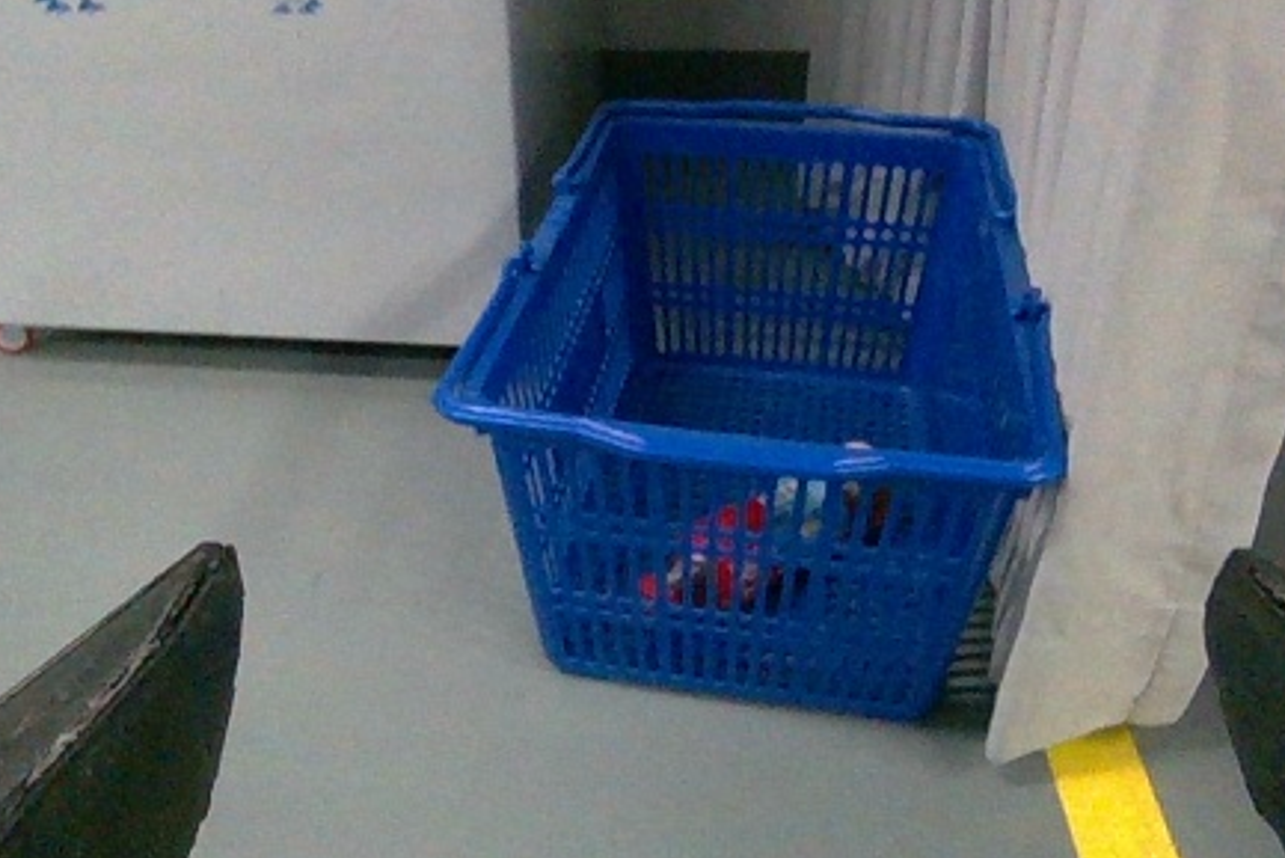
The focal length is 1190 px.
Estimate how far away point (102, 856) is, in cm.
7.9
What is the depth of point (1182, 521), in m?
0.570
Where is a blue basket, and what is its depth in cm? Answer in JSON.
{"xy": [752, 378], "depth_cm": 97.0}
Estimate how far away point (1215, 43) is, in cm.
45.5
